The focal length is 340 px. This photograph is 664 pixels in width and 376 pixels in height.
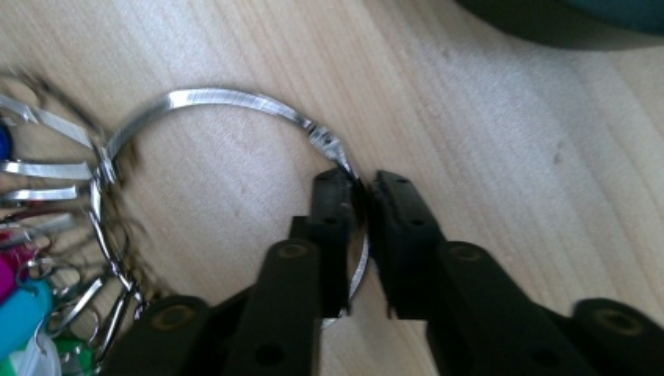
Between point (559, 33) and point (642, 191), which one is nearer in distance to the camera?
point (559, 33)

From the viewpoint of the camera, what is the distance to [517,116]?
103mm

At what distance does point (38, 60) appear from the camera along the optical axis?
99 mm

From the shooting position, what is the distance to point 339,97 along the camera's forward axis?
4.02 inches

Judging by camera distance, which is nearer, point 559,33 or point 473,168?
point 559,33

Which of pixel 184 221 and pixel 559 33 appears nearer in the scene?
pixel 559 33

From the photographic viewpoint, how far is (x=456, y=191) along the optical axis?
0.111 meters

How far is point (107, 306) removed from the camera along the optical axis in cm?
12.0

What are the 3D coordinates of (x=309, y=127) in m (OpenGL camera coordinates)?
(-0.007, 0.018, -0.105)

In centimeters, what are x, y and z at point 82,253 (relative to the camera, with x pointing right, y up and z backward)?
(-8.5, -2.2, -11.5)

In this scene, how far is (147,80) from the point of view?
0.331ft

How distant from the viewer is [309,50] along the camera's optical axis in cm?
9.8

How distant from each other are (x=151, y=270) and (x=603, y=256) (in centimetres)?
15.9

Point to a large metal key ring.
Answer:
(235, 97)

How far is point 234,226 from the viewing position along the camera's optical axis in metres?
0.115

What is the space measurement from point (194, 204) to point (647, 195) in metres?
0.149

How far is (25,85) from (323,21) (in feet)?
0.299

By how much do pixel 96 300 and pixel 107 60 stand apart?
0.268 feet
